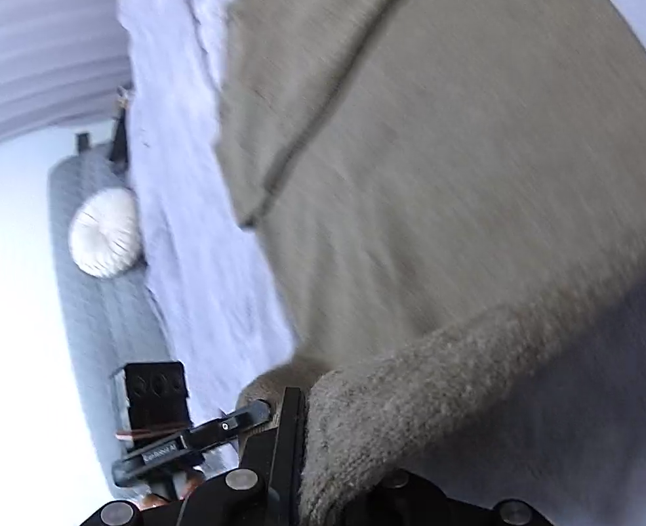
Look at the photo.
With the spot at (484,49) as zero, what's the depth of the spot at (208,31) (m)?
0.328 meters
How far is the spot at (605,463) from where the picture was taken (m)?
0.125 meters
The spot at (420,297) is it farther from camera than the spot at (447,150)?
yep
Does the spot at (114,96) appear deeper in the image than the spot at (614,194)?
yep
